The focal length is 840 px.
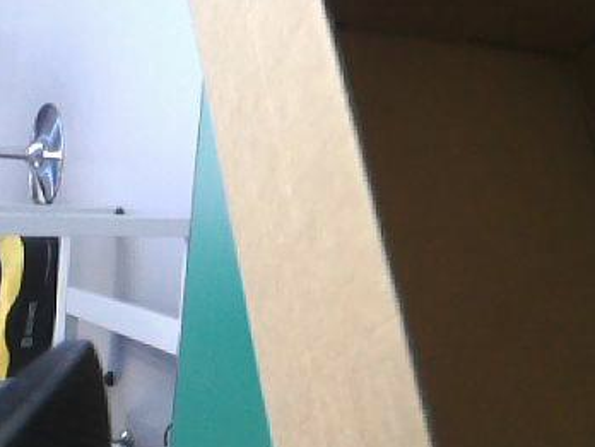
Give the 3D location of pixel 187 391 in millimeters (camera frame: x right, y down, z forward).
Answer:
(-89, 136, 709)

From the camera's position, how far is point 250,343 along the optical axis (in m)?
0.63

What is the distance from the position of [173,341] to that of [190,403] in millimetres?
1443

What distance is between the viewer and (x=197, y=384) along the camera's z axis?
2.278 feet

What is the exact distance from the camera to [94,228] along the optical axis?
89.44 inches

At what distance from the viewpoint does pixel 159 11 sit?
102.20 inches

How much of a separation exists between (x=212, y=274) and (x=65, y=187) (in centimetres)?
258.0

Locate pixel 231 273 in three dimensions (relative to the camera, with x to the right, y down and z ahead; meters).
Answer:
(-0.050, 0.038, 0.652)

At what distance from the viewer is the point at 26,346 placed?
2.79m

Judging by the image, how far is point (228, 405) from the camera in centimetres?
65.1

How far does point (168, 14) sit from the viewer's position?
2554mm

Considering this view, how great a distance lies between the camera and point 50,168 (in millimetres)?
3226

